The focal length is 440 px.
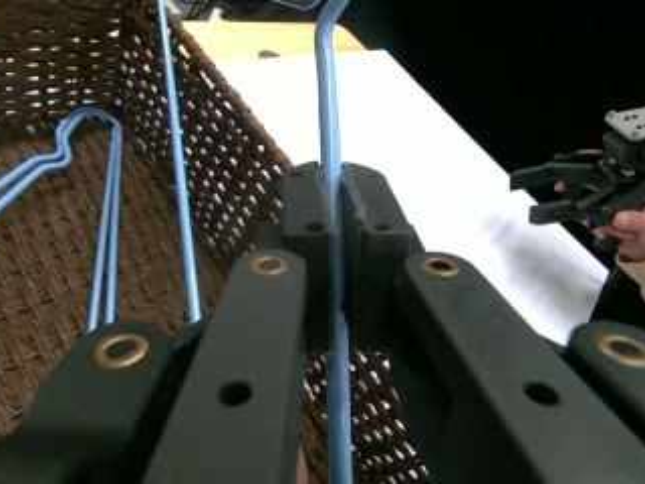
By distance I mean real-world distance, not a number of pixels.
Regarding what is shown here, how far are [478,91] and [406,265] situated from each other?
4.455 ft

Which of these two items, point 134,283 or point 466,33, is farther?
point 466,33

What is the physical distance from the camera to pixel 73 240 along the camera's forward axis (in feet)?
0.907

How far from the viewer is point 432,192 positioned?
55.0cm

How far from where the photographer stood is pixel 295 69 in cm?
56.1

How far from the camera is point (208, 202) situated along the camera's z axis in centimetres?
30.6

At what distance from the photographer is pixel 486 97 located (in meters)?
1.276

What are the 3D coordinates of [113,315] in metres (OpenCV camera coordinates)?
(-0.126, 0.044, 0.257)

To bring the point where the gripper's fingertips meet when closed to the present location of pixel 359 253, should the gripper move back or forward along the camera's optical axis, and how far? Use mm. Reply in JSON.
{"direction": "back", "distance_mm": 21}

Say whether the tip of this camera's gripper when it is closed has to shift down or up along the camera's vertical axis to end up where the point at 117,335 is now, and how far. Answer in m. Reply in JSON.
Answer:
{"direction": "down", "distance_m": 0.018}

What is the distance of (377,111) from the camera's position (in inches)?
23.98

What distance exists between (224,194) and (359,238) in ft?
0.704

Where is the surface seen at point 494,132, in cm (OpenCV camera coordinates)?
(49.7, -31.8, 128.4)

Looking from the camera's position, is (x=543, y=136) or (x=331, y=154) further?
(x=543, y=136)

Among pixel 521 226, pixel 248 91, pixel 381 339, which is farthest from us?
pixel 521 226

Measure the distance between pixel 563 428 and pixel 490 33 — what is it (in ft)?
4.551

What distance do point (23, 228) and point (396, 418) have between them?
9.95 inches

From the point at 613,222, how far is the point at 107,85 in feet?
1.646

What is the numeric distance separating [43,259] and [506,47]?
127.7cm

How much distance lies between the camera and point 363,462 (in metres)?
0.277

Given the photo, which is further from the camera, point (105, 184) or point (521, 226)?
point (521, 226)

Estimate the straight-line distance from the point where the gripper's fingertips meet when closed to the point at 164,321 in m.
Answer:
0.204

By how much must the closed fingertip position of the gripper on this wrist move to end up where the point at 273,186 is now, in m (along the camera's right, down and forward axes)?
(-0.029, -0.028, 0.146)

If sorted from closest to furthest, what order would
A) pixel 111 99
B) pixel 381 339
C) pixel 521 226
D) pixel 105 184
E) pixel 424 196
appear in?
1. pixel 381 339
2. pixel 105 184
3. pixel 111 99
4. pixel 424 196
5. pixel 521 226

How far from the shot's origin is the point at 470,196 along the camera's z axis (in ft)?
1.944

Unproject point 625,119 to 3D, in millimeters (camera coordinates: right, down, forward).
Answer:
(316, -127, 466)

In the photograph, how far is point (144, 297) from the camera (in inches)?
10.95
